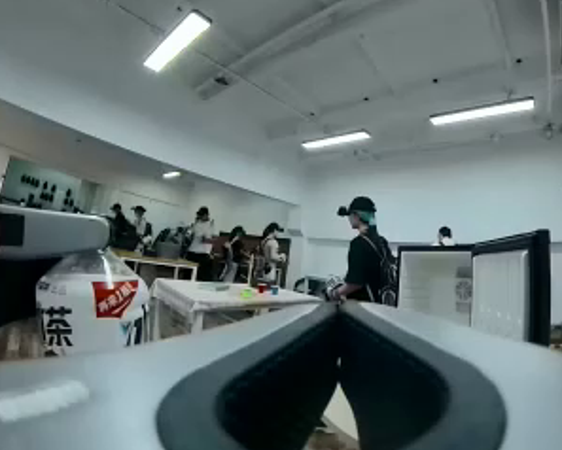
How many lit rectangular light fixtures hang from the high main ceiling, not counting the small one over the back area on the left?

Three

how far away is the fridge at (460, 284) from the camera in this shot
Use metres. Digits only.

1.06

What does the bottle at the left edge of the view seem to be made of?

It seems to be made of clear plastic.

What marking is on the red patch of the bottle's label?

White Chinese characters

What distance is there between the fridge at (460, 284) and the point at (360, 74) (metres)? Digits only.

3.07

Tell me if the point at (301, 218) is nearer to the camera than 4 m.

nope

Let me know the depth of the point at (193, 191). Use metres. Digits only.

6.65

